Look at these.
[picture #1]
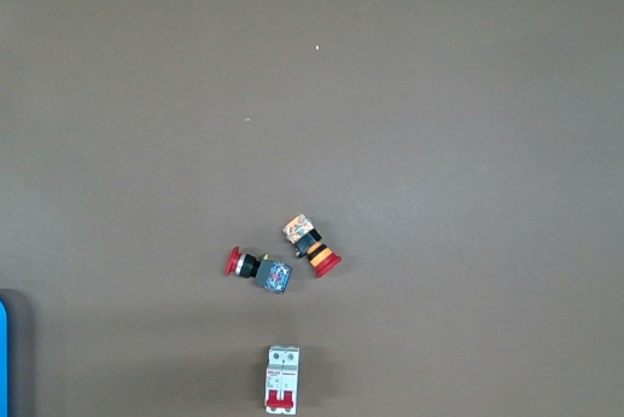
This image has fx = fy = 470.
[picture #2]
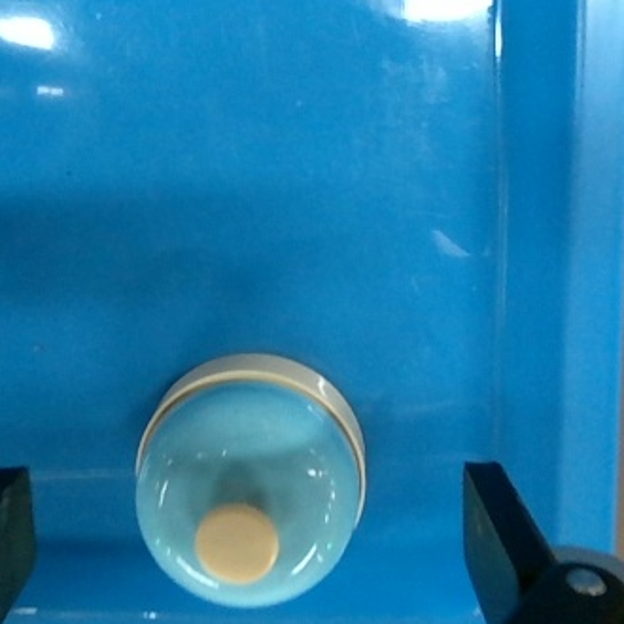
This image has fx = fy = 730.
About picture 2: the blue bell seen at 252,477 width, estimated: 2.4 inches
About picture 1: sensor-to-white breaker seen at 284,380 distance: 21.2 inches
